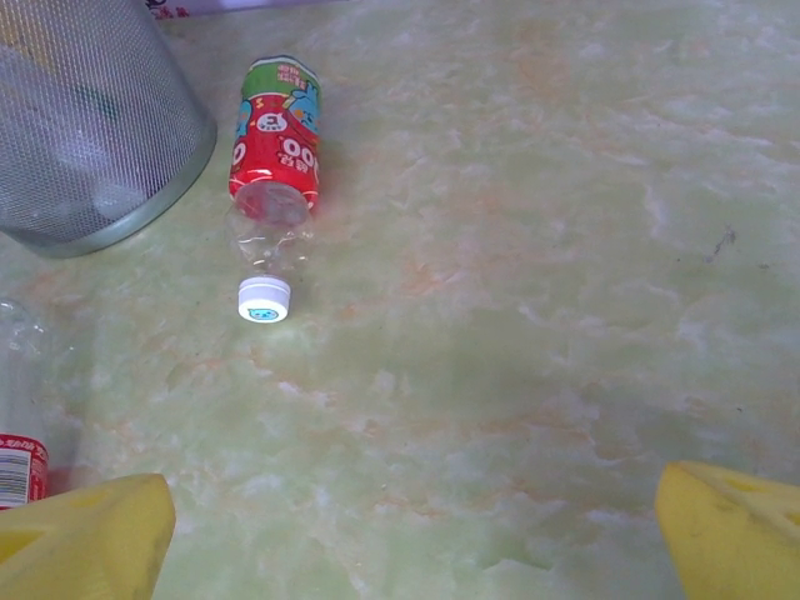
Query: Suppose a toy car drives from the white cap at (265,296) straight to the photo's left side. Does it have to cross the middle of the photo?
Result: No.
Query: Cutting the print down the middle and keeping only the left piece, would you still have most of the white cap at (265,296)?
Result: Yes.
